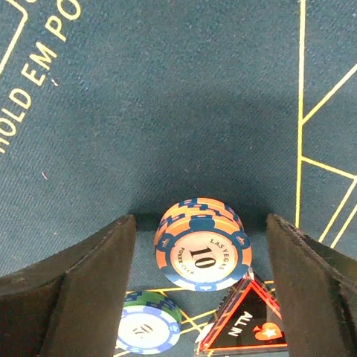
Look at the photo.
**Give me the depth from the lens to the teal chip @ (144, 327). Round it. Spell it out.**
Seventeen centimetres

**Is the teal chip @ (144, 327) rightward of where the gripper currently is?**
No

